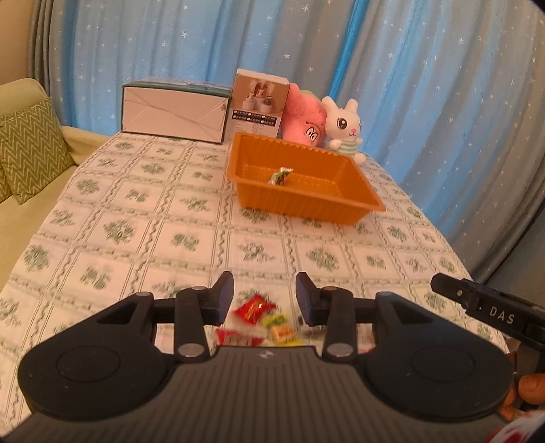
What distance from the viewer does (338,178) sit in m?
0.576

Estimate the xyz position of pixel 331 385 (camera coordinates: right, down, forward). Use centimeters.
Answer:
(1.5, 3.9, 4.7)

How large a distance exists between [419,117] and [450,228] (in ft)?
2.064

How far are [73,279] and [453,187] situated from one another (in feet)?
4.307

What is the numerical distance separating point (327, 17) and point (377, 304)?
2.778 feet

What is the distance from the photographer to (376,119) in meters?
0.809

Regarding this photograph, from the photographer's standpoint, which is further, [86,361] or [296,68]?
[296,68]

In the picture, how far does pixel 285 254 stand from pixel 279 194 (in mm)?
95

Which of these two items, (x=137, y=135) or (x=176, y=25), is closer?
(x=137, y=135)

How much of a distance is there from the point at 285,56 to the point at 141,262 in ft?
2.635

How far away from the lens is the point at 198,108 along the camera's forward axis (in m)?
0.558

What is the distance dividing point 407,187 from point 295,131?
2.078 ft

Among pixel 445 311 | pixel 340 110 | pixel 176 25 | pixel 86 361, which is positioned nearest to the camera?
pixel 86 361

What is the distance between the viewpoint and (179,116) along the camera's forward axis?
0.564 metres

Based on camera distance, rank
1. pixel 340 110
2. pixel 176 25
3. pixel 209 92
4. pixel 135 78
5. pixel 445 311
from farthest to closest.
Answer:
pixel 135 78
pixel 176 25
pixel 340 110
pixel 209 92
pixel 445 311

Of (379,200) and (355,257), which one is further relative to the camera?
(379,200)

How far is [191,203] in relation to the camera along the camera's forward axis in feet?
1.351

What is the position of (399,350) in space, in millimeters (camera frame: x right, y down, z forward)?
(36, 36, 55)

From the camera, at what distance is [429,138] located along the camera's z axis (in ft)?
2.734

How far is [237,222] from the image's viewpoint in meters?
0.402

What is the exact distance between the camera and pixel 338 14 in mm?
587

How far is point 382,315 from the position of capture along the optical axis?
0.077m

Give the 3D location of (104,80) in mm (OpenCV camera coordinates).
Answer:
(-746, -626, 877)
